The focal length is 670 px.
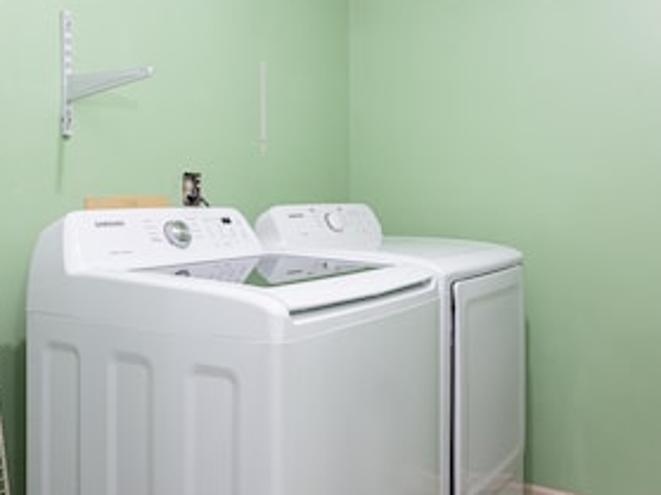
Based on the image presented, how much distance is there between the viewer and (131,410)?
1.41 m

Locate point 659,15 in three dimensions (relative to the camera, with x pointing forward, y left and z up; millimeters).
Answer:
(2250, -1149, 813)

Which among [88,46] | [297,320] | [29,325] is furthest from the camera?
[88,46]

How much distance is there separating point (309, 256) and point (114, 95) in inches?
29.1

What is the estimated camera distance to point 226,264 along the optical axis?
1.80 meters

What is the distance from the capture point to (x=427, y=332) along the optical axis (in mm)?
1686

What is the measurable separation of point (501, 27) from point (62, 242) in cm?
185

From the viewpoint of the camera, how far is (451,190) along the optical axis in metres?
2.75

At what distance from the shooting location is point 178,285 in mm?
1342

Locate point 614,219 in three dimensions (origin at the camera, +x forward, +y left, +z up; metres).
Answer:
(2.40, -1.03, 0.11)

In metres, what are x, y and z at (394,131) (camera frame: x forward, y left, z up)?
(2.87, -0.28, 0.51)

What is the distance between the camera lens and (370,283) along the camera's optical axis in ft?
4.96

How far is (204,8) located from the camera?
223 centimetres

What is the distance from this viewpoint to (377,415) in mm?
1498

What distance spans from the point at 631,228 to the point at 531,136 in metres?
0.50

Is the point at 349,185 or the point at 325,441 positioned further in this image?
the point at 349,185

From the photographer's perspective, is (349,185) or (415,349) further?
(349,185)

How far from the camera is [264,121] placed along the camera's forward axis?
2.51 m

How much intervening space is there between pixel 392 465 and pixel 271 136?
4.61ft

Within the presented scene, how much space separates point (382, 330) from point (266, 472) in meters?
0.40

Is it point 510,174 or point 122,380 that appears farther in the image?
point 510,174

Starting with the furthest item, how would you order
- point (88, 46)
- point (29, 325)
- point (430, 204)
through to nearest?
1. point (430, 204)
2. point (88, 46)
3. point (29, 325)

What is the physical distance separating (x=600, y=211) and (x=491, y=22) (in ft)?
2.80
